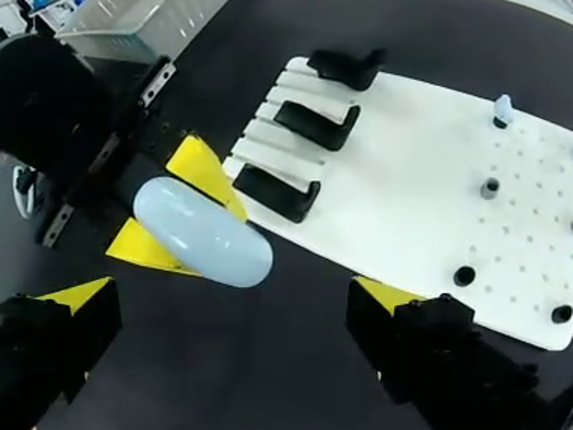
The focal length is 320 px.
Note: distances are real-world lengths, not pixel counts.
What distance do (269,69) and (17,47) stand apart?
237 millimetres

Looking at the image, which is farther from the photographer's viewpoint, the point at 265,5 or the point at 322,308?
the point at 265,5

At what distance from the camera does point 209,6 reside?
1.174 feet

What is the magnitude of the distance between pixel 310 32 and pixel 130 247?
28.7 centimetres

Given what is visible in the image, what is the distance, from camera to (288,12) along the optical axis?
325 mm

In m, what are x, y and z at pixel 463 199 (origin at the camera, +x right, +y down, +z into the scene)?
(0.117, -0.006, 0.186)

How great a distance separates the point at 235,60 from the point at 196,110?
0.07 meters

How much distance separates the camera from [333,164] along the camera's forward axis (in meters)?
0.23

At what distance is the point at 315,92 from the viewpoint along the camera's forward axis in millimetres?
254

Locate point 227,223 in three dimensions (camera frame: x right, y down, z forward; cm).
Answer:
(-2.1, 0.3, 11.2)

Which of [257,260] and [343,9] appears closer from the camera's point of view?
[257,260]

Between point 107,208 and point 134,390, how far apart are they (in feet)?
0.52

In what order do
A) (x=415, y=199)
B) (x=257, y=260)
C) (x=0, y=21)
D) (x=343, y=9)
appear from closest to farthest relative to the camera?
1. (x=257, y=260)
2. (x=415, y=199)
3. (x=343, y=9)
4. (x=0, y=21)

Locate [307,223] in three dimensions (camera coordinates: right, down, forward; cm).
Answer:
(1.4, 0.6, 21.6)

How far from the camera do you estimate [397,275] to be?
0.18m

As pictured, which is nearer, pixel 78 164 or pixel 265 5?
pixel 78 164

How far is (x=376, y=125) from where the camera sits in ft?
0.74

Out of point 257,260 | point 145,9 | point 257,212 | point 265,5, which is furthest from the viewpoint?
point 145,9

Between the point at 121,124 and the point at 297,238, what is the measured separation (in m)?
0.13

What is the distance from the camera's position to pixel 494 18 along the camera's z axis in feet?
0.77

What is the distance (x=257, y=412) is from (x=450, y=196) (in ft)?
0.61

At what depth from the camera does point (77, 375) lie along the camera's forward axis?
0.07m

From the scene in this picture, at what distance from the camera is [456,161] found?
0.20 meters
